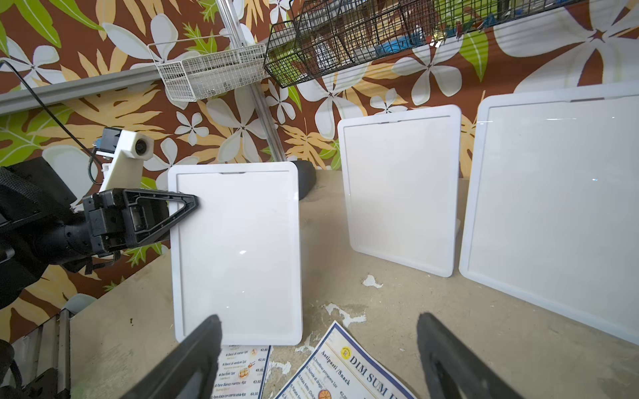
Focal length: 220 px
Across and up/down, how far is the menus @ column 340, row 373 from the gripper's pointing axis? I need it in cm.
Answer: right by 2.5 centimetres, down by 20.3 centimetres
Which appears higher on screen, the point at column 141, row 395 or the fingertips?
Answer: the fingertips
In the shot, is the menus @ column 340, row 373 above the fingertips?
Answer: no
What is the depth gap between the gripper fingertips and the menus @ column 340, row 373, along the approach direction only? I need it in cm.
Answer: around 8.9 centimetres
